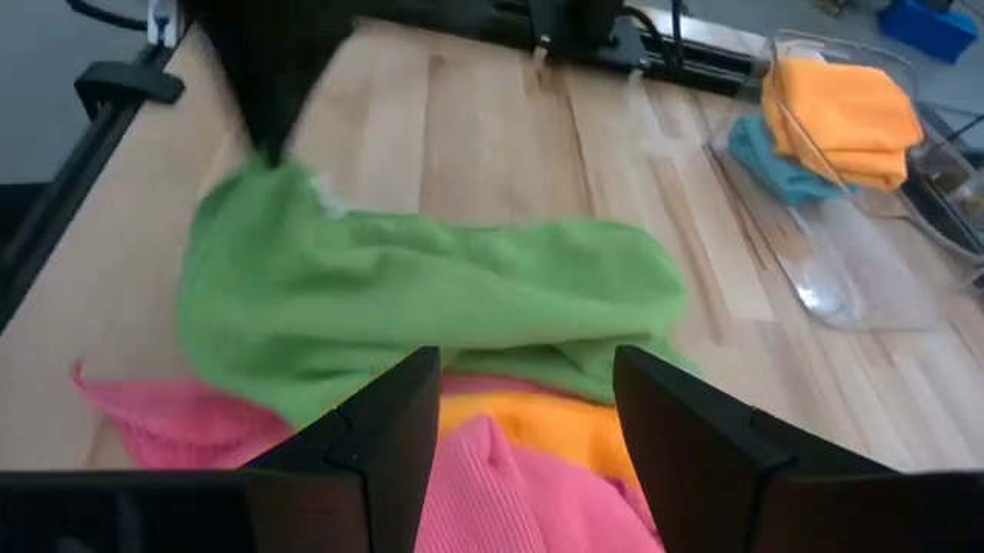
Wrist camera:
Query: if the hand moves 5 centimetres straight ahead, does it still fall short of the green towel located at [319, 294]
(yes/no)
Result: Yes.
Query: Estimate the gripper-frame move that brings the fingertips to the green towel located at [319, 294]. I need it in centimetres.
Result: left by 8.9; down by 3.2; forward by 11.7
